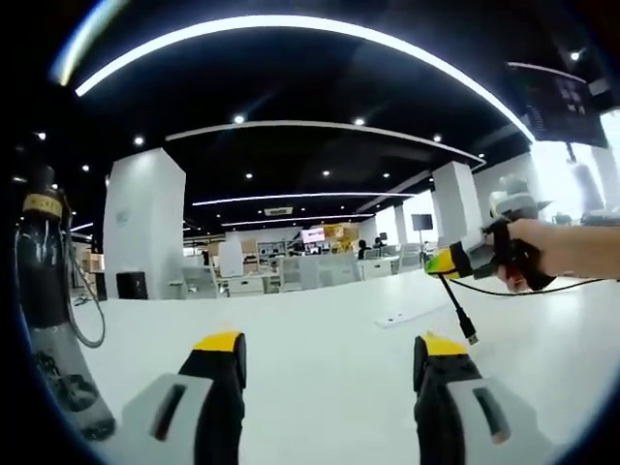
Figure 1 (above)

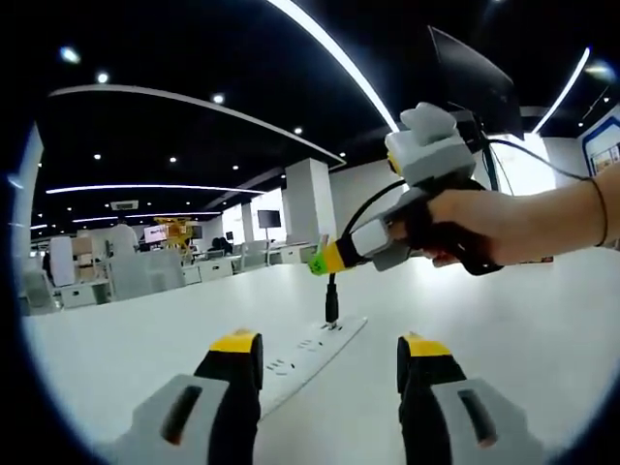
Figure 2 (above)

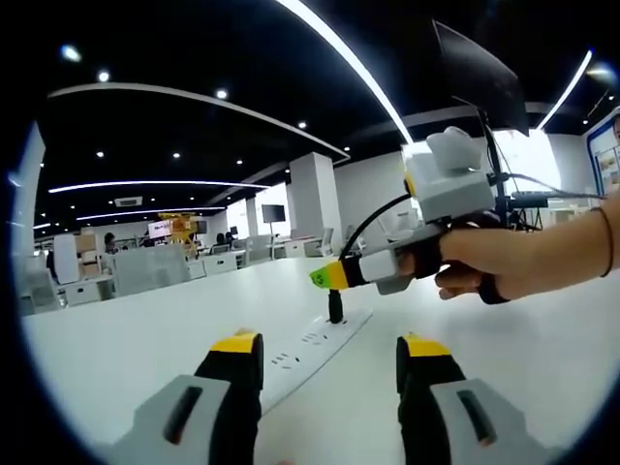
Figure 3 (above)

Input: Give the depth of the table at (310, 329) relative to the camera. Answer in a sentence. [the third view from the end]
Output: In camera coordinates, the table at (310, 329) has a depth of 0.42 metres.
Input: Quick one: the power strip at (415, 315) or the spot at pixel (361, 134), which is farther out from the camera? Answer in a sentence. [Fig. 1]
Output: Of the pair the spot at pixel (361, 134) and the power strip at (415, 315), the one farther out is the spot at pixel (361, 134).
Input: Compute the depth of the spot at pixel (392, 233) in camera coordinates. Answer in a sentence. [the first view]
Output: The range from the camera to the spot at pixel (392, 233) is 5.72 metres.
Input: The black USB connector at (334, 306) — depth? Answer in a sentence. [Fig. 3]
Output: The black USB connector at (334, 306) lies at roughly 0.21 metres from the camera.
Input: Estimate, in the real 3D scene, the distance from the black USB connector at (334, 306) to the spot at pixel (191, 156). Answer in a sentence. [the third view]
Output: The real-world distance between the black USB connector at (334, 306) and the spot at pixel (191, 156) is approximately 4.46 metres.
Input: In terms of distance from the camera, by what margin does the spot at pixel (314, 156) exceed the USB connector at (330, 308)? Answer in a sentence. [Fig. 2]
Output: The camera's distance to the spot at pixel (314, 156) is greater than its distance to the USB connector at (330, 308) by 4.29 metres.
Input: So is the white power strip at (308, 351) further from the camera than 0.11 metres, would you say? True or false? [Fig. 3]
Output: true
